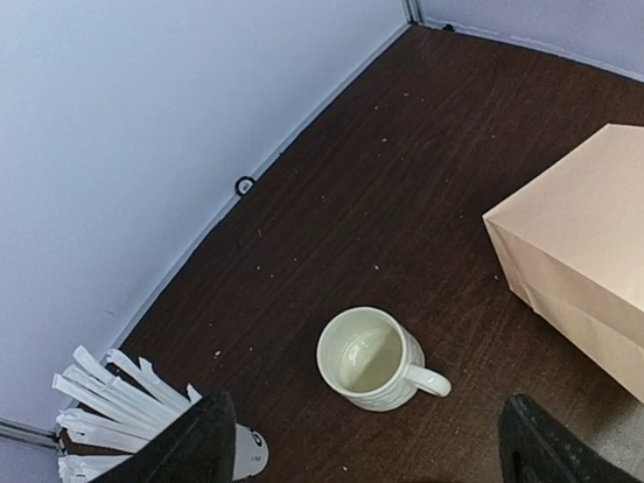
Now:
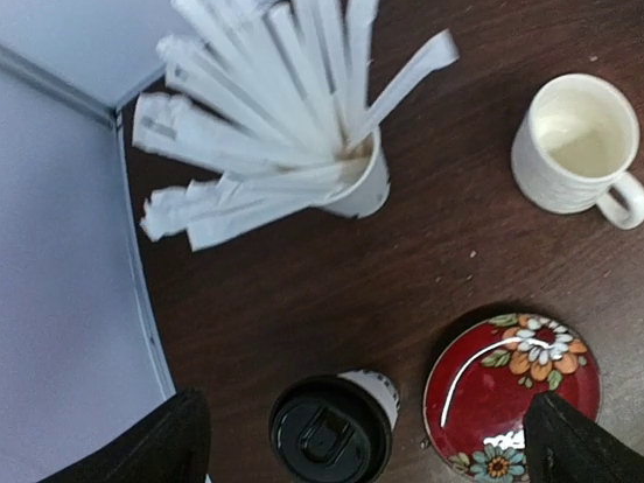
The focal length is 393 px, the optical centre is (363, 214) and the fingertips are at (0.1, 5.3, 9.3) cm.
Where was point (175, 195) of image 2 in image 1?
out of view
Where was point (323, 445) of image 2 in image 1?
out of view
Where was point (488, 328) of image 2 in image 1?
out of view
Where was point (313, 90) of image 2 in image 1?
[172, 412]
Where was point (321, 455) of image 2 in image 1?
out of view
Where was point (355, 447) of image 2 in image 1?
out of view
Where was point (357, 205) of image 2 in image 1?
[245, 471]
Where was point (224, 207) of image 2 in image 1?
out of view
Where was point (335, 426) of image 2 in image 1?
out of view
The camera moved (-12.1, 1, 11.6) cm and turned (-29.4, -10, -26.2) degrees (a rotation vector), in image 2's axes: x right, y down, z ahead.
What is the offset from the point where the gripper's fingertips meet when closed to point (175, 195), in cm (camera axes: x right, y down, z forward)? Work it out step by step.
In image 1: out of view, so can't triangulate
Estimated depth ≈ 18.5 cm
Right of the camera ≈ -9.6 cm
Down from the camera ≈ -1.0 cm
From the fingertips = (right, down, depth) - fingertips = (-9.6, -1.0, 18.5) - (0.1, 5.3, 9.3) = (-9.7, -6.3, 9.2) cm
Would closing now pinch that exact spot? no
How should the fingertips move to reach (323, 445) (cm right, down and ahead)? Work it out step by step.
In image 1: out of view, so can't triangulate
Estimated depth ≈ 22.5 cm
Right of the camera ≈ -2.6 cm
Down from the camera ≈ 15.0 cm
From the fingertips = (right, down, depth) - fingertips = (-2.6, 15.0, 22.5) - (0.1, 5.3, 9.3) = (-2.7, 9.7, 13.2) cm
Would closing now pinch that exact spot? no
